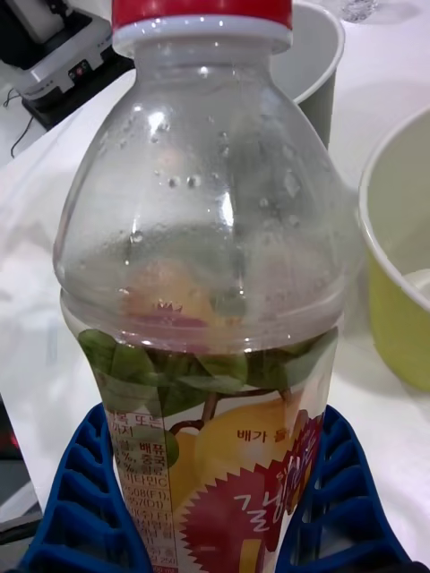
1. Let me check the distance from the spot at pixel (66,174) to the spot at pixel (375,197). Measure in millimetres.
662 mm
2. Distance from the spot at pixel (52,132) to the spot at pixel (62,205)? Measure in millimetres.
261 mm
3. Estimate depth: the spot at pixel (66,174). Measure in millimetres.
737 mm
